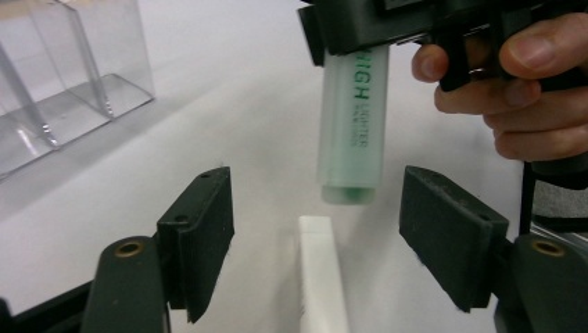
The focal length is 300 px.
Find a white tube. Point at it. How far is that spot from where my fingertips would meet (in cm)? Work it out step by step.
Where the fingertips would meet: at (319, 186), depth ≈ 11.4 cm
White tube: at (355, 71), depth ≈ 11.1 cm
Forward = object depth - fingertip depth = 11.1 - 11.4 = -0.3 cm
Right of the fingertips ≈ 1.3 cm
Down from the fingertips ≈ -4.3 cm
Distance = sqrt(forward^2 + right^2 + down^2) = sqrt((-0.3)^2 + 1.3^2 + (-4.3)^2) = 4.5 cm
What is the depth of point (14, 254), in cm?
15.1
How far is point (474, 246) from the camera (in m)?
0.069
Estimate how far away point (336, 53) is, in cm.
10.8
